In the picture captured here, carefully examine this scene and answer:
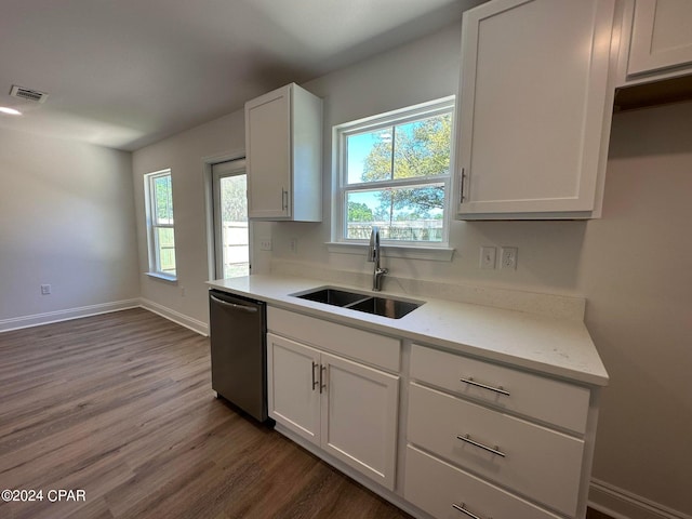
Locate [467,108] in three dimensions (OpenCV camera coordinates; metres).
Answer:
(0.55, -0.69, 1.30)

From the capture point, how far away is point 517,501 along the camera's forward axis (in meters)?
1.03

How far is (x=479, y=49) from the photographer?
1.26 m

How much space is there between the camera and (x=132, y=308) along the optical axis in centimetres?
450

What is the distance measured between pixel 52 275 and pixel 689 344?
5896 mm

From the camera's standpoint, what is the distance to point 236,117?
2.81 m

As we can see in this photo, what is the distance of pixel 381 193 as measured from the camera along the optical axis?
6.63 feet

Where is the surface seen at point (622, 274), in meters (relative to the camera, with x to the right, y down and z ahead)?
(1.23, 0.07, 1.28)

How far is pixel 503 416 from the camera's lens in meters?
1.02

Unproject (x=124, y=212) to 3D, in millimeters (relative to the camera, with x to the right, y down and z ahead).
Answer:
(-3388, -721, 4395)

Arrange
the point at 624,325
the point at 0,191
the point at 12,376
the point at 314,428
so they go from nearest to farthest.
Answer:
the point at 624,325 → the point at 314,428 → the point at 12,376 → the point at 0,191

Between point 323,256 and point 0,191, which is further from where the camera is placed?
point 0,191

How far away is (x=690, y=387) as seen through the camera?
3.92 feet

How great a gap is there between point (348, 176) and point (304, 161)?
346 millimetres

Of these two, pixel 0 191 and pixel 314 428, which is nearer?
pixel 314 428

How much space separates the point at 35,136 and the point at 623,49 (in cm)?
545

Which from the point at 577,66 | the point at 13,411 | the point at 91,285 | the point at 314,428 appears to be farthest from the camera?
the point at 91,285

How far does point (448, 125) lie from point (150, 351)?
3.44m

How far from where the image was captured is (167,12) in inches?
59.6

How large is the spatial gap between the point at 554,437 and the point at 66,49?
322 centimetres

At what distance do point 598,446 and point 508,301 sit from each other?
0.79m

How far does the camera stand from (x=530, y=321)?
1.32m

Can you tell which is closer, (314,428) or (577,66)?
(577,66)
